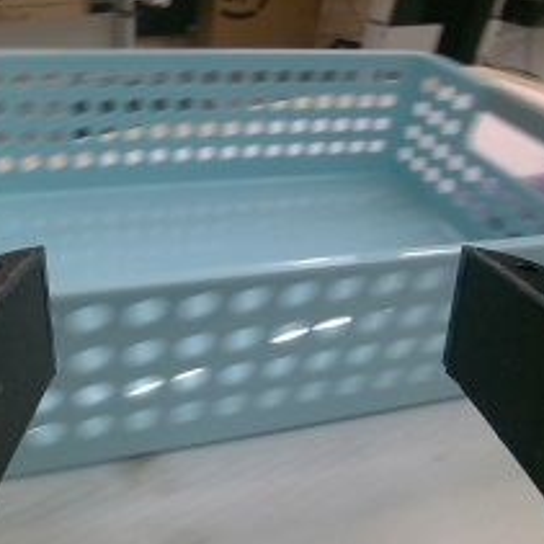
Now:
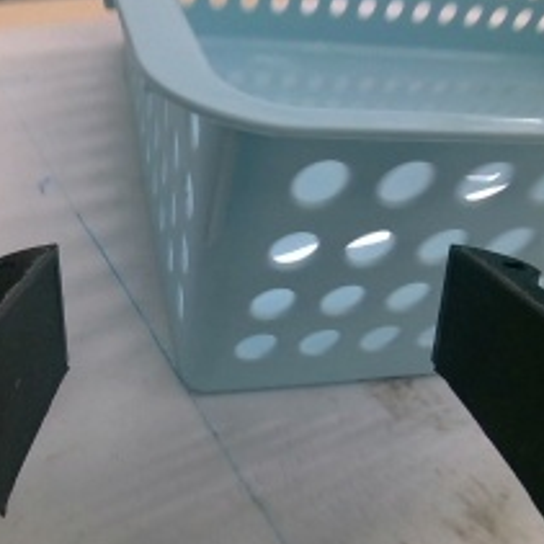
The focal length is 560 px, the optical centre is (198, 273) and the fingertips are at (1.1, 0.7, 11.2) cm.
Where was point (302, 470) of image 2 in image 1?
[42, 535]
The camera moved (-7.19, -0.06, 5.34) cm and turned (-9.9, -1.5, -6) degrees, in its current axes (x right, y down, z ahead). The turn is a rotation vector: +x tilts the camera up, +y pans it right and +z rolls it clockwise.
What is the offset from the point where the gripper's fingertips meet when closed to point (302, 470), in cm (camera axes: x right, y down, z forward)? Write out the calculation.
In image 1: (42, 535)
Lens distortion: small
Corrected for the turn = (42, 535) rotated by (9.9, 1.5, 6) degrees = (47, 408)
Parallax in x = 47 - 302 = -255 px
Pixels from centre = 47 - 198 = -151 px
Depth = (focal length * move right - pixels from centre * move ahead) / parallax = (560 * (-7.19) - (-151) * 5.34) / (-255) = (-4026.4 - (-806.34)) / (-255) = -3220.06 / (-255) = 12.6 cm
Right of the camera = (x - centre x) * depth / focal length = (302 - 198) * 12.6 / 560 = 2.3 cm
Down from the camera = (y - centre y) * depth / focal length = (470 - 273) * 12.6 / 560 = 4.4 cm
From the fingertips = (right, down, depth) - fingertips = (2.3, 4.4, 12.6) - (1.1, 0.7, 11.2) = (1.2, 3.7, 1.4) cm
Between the fingers? no
